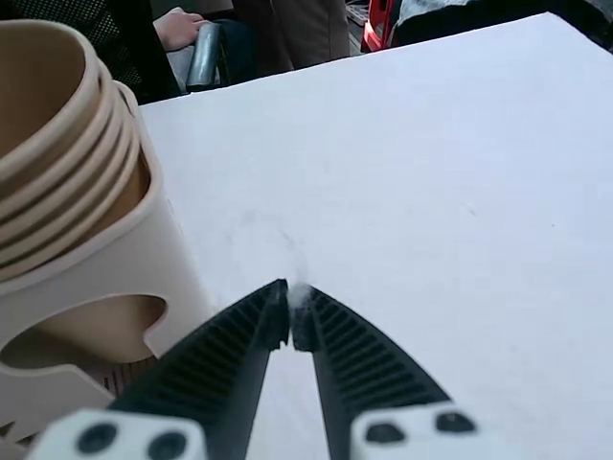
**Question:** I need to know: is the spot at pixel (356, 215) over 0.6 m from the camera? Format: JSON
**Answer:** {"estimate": false}

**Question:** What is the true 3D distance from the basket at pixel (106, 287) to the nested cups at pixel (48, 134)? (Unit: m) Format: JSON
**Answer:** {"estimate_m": 0.046}

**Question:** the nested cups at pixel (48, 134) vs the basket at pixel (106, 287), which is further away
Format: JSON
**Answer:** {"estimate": "basket"}

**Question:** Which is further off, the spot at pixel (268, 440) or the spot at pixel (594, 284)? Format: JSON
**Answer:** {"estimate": "spot at pixel (594, 284)"}

